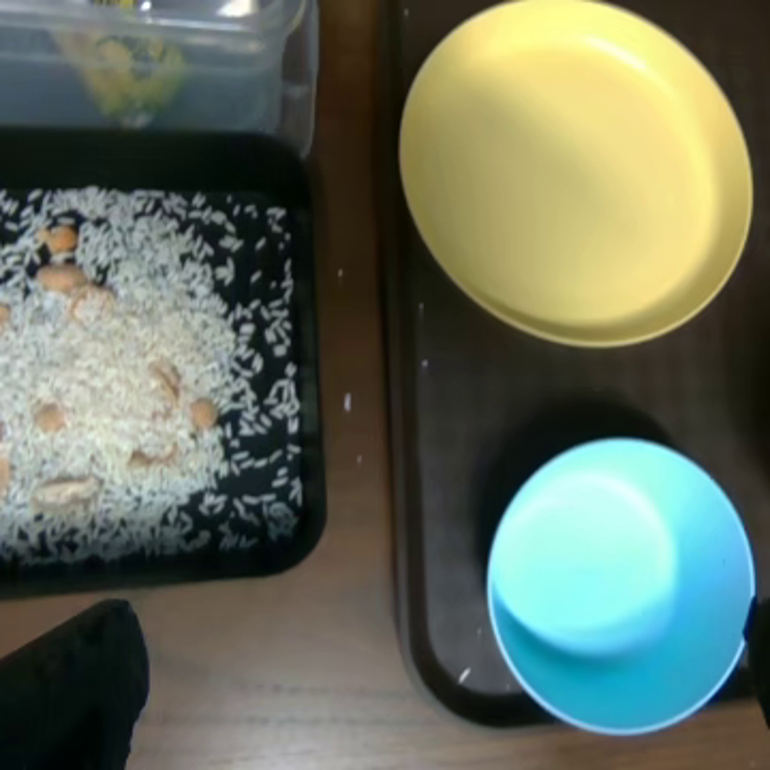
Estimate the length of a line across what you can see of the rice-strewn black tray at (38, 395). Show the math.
Real size ~ 19.0 cm
Opposite edges: (38, 131), (38, 593)
Size in pixels = 593 - 131 = 462 px
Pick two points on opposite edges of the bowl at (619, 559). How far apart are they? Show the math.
Real size ~ 11.5 cm
Opposite edges: (488, 587), (753, 587)
Size in pixels = 753 - 488 = 265 px
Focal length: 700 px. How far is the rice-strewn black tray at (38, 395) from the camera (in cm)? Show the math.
Distance from the camera = focal length * real size / size in pixels = 700 * 19.0 / 462 = 28.8 cm
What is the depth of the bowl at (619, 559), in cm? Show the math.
Distance from the camera = focal length * real size / size in pixels = 700 * 11.5 / 265 = 30.4 cm
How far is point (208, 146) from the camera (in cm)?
29.7
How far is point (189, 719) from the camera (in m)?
0.291
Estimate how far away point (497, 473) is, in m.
0.331
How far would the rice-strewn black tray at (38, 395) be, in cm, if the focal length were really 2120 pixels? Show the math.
Distance from the camera = focal length * real size / size in pixels = 2120 * 19.0 / 462 = 87.2 cm
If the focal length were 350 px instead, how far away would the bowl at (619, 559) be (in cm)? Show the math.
Distance from the camera = focal length * real size / size in pixels = 350 * 11.5 / 265 = 15.2 cm
